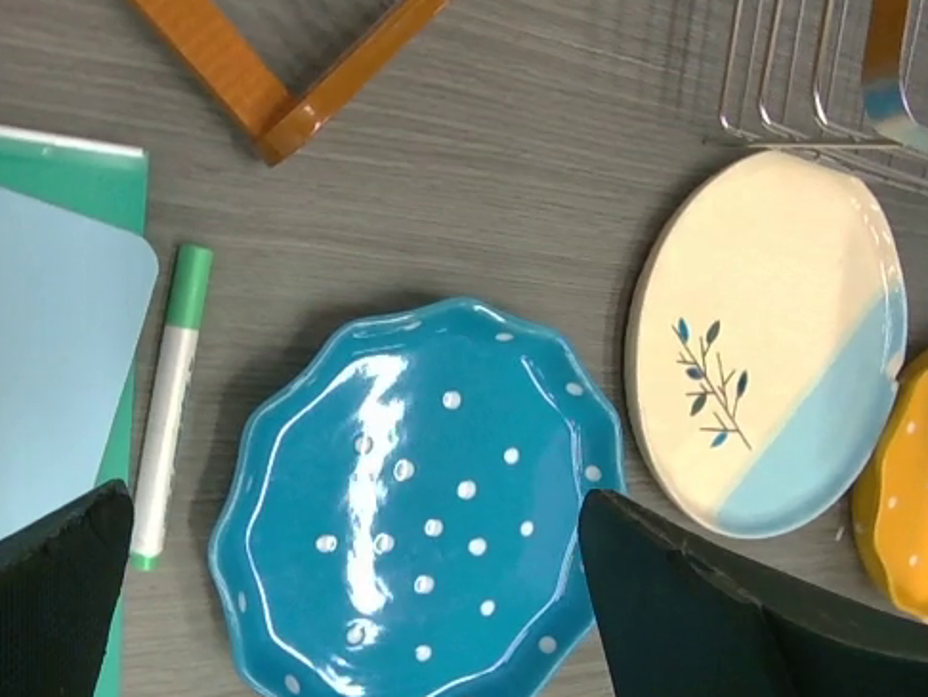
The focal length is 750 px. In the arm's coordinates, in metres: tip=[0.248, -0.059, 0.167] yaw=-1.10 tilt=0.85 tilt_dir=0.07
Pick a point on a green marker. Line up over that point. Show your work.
Green marker: at (191, 274)
Spot straight below the gripper: (202, 405)
Gap right in the picture ≈ -0.005 m
Gap up in the picture ≈ 0.050 m
Picture right, in the arm's axes = (cos(yaw), sin(yaw)) = (cos(-1.10), sin(-1.10)) = (0.454, -0.891)
Picture up, in the arm's axes = (-sin(yaw), cos(yaw)) = (0.891, 0.454)
Move = gap right × picture right + gap up × picture up = -0.005 × (0.454, -0.891) + 0.050 × (0.891, 0.454) = (0.042, 0.027) m
Target = tip + move = (0.248, -0.059) + (0.042, 0.027) = (0.290, -0.032) m
Length of the move = √(0.042² + 0.027²) = 0.050 m
Already lined up (within 0.02 m)? 0.050 ≥ 0.02, so no
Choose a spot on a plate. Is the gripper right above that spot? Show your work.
Plate: at (396, 550)
Spot straight below the gripper: (202, 405)
Gap right in the picture ≈ 0.080 m
Gap up in the picture ≈ -0.065 m
Picture right, in the arm's axes = (cos(yaw), sin(yaw)) = (cos(-1.10), sin(-1.10)) = (0.454, -0.891)
Picture up, in the arm's axes = (-sin(yaw), cos(yaw)) = (0.891, 0.454)
Move = gap right × picture right + gap up × picture up = 0.080 × (0.454, -0.891) + (-0.065) × (0.891, 0.454) = (-0.022, -0.101) m
Target = tip + move = (0.248, -0.059) + (-0.022, -0.101) = (0.226, -0.160) m
Length of the move = √((-0.022)² + (-0.101)²) = 0.103 m
Lined up (within 0.02 m)? 0.103 ≥ 0.02, so no
